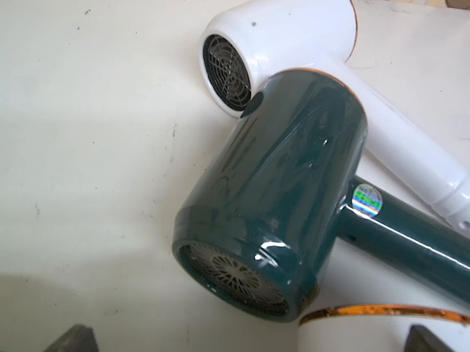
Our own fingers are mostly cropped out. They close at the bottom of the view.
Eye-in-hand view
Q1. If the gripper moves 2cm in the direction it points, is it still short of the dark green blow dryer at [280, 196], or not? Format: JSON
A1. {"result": true}

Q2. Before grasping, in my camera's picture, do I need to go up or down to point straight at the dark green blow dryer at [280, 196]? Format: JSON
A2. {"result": "up"}

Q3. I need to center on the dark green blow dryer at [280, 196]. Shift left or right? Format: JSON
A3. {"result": "right"}

